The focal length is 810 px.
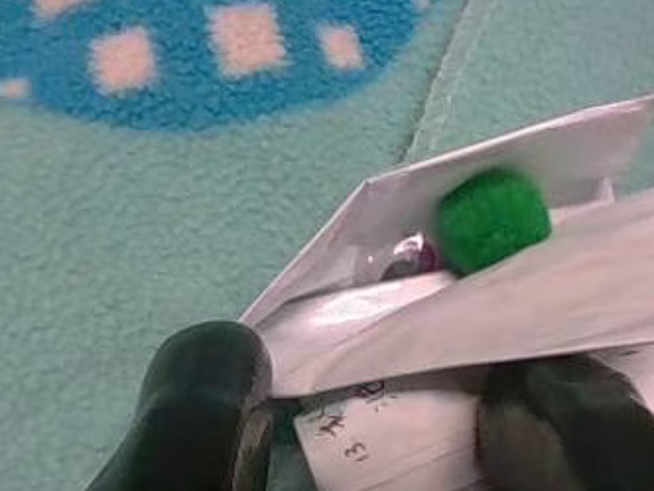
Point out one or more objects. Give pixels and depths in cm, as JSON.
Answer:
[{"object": "green pompom", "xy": [493, 217], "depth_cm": 11.5}]

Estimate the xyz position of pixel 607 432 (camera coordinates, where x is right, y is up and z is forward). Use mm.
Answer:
(26, -17, 72)

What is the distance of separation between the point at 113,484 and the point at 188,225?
0.185 ft

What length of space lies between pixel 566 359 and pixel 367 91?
5.9 centimetres

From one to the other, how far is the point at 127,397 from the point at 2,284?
24mm

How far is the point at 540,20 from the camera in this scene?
14.6cm

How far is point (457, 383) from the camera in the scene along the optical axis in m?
0.101

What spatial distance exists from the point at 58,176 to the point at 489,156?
63mm

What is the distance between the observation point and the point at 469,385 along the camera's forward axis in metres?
0.101

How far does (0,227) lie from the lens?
0.378ft

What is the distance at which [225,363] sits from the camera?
9.1 cm

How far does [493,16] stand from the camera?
14.4 centimetres

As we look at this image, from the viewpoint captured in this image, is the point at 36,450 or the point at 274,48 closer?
the point at 36,450

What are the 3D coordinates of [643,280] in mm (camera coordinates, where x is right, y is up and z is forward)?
(40, -5, 101)

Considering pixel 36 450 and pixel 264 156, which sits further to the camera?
pixel 264 156

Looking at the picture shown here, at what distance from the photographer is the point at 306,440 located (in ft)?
0.337

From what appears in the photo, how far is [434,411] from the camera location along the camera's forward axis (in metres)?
0.101
